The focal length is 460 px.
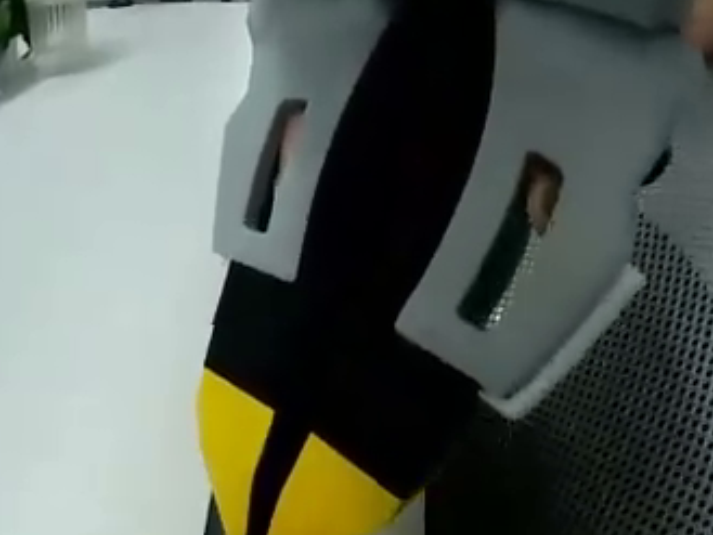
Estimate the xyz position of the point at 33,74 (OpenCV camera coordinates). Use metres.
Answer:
(-0.420, -0.300, 0.485)

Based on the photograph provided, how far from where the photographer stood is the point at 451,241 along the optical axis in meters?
0.068

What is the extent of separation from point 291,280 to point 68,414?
11.4 cm

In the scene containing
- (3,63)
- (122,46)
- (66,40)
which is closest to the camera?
(3,63)

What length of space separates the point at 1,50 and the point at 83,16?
0.121 m

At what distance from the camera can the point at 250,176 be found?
0.288 ft

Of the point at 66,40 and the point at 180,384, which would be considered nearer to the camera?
the point at 180,384

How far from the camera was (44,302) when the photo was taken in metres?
0.172

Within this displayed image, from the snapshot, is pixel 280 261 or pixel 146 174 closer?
pixel 280 261

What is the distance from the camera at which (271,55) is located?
0.087 m

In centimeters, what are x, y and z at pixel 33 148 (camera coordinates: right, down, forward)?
(-24.8, -11.1, 29.5)

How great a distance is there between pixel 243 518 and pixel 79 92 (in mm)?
496

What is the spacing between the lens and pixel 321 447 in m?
0.076

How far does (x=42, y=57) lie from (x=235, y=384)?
63.4cm

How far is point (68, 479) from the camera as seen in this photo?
11.5 centimetres

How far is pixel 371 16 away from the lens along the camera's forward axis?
2.97 inches

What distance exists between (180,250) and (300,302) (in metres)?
0.157

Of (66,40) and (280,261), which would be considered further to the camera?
(66,40)

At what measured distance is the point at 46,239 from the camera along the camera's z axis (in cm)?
20.8

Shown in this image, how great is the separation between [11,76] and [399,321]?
0.662 metres

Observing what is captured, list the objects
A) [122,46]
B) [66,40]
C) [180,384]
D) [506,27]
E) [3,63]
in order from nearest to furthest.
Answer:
[506,27] → [180,384] → [3,63] → [66,40] → [122,46]

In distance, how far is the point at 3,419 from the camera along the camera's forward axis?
0.124 meters

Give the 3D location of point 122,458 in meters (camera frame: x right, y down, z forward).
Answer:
(-0.076, 0.061, 0.127)
